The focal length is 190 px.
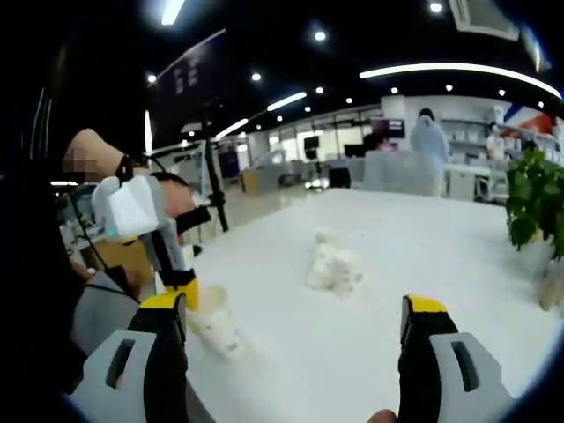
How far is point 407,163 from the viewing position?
36.92 inches

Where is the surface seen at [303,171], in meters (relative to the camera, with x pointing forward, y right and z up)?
(5.221, 0.342, 1.236)

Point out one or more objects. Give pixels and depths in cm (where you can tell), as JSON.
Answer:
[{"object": "cup", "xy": [214, 315], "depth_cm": 19.0}, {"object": "potted plant", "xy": [536, 204]}]

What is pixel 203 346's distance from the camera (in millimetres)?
238

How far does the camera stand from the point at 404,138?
2.50 m

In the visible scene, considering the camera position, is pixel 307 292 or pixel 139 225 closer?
pixel 139 225

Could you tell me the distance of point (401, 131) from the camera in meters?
2.46

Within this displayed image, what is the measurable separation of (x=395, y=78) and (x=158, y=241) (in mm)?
5174

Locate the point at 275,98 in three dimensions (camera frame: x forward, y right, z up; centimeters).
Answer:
(426.2, -42.9, 309.1)

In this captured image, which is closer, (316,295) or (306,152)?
(316,295)

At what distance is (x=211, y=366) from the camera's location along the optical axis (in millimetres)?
201

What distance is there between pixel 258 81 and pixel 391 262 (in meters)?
4.32

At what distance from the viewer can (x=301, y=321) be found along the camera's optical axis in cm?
29.3

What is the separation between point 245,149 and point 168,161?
8.202ft

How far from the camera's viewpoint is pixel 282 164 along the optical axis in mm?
5148

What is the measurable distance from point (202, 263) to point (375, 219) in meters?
0.64

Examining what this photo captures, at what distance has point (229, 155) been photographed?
206.02 inches

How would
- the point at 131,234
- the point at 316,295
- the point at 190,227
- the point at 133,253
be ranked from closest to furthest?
the point at 131,234 → the point at 190,227 → the point at 316,295 → the point at 133,253
